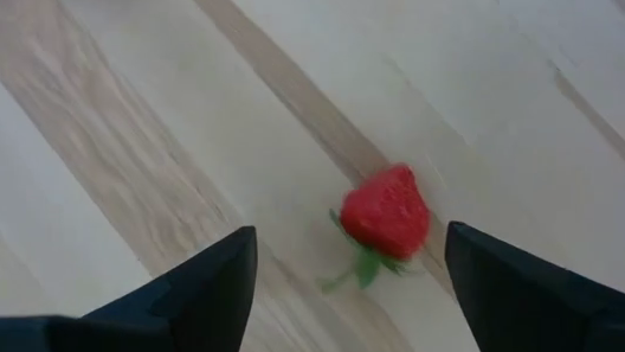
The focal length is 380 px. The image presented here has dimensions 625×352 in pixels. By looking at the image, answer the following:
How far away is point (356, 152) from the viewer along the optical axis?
0.156 meters

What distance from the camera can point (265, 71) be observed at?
0.528 feet

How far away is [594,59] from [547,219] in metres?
0.064

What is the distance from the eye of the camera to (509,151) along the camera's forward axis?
0.488ft

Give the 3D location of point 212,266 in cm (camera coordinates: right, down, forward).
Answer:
(-2.1, 1.8, 7.9)

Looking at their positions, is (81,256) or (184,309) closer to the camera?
(184,309)

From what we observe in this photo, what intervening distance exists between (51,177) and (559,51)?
0.221 m

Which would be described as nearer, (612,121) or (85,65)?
(612,121)

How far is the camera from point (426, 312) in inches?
5.94

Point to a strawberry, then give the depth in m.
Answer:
[386,212], 0.128 m

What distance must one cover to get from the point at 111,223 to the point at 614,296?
17.3 centimetres

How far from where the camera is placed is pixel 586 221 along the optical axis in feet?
0.474

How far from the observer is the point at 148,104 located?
16.7 cm

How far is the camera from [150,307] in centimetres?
6.1

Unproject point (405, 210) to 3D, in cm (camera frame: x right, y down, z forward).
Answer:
(3.1, 1.2, 12.9)

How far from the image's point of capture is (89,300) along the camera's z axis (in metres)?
0.168

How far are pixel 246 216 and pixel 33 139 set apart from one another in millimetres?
106

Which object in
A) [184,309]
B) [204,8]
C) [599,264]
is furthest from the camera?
[204,8]
